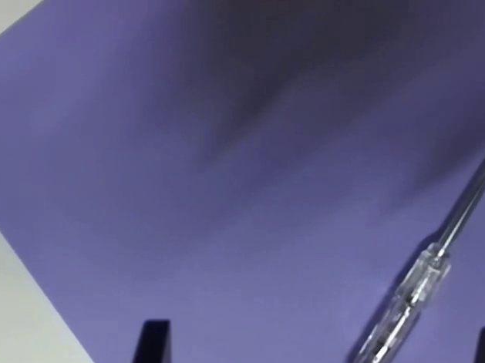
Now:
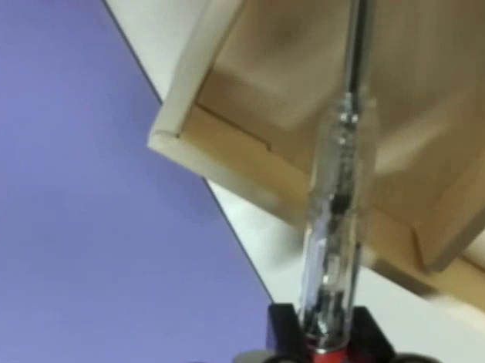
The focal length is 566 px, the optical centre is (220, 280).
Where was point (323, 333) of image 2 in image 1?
moved
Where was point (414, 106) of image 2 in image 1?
out of view
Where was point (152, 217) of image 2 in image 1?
out of view
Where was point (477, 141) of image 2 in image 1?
out of view
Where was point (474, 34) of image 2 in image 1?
out of view
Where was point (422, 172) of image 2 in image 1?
out of view
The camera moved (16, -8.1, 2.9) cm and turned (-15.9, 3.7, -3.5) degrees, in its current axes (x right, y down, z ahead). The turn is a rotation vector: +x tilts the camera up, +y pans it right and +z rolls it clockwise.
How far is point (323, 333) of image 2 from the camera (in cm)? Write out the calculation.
In image 1: it moved, so can't triangulate
Depth by eye ≈ 15.5 cm
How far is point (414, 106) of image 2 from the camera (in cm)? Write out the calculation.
In image 1: out of view, so can't triangulate
Depth by eye ≈ 16.4 cm
